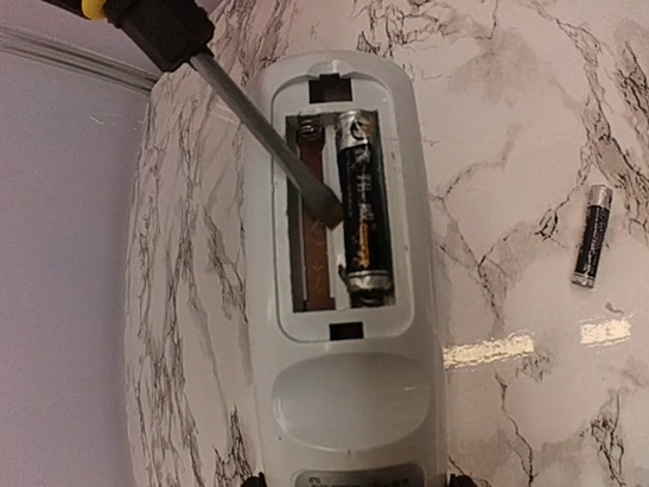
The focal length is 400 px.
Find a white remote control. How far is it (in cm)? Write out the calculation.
Pixel: (343, 352)
Endpoints: (248, 318), (435, 303)
Size in the image = √((435 - 248)² + (318 - 303)²) = 188 px
Real size ≈ 4.0 cm
Distance = focal length × real size / size in the image = 400 × 4.0 / 188 = 8.5 cm
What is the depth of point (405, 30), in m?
0.228
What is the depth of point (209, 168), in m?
0.386
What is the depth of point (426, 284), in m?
0.084
